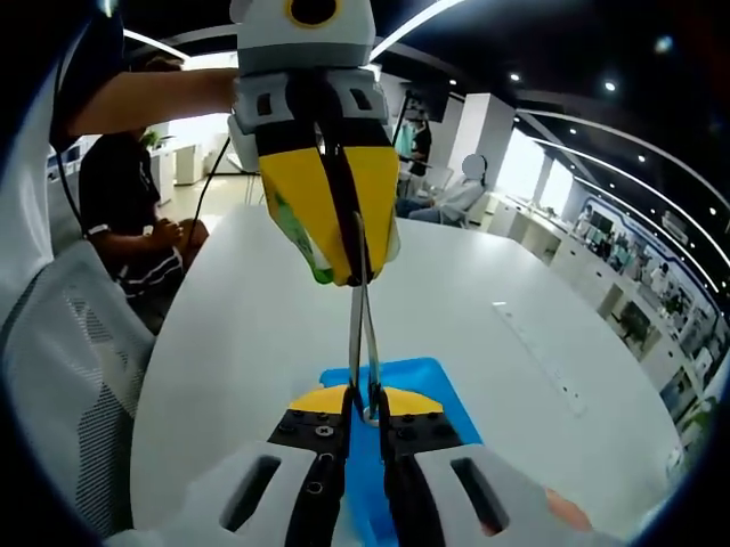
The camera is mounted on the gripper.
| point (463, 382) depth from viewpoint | 27.7cm |
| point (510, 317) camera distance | 42.9cm |
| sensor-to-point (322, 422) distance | 7.3cm |
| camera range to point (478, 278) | 54.3cm |
